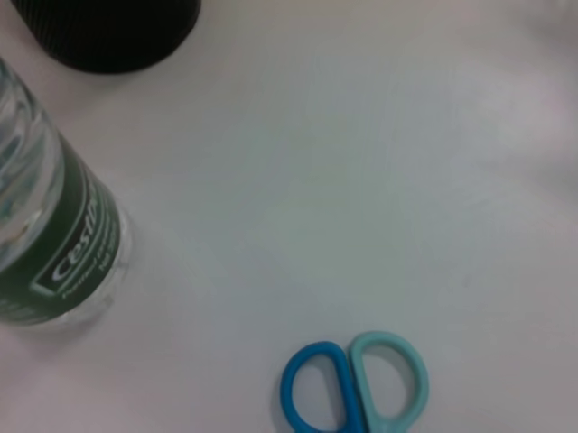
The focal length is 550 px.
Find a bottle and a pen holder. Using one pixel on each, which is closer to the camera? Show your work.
Bottle: pixel (65, 234), depth ≈ 15.1 cm
Pen holder: pixel (101, 36), depth ≈ 22.3 cm
Compare the depths: 15.1 < 22.3
Closer: bottle
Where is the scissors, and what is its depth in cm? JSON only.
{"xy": [374, 419], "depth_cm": 19.7}
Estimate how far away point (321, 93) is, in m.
0.24
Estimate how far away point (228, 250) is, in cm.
22.1
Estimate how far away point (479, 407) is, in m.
0.20
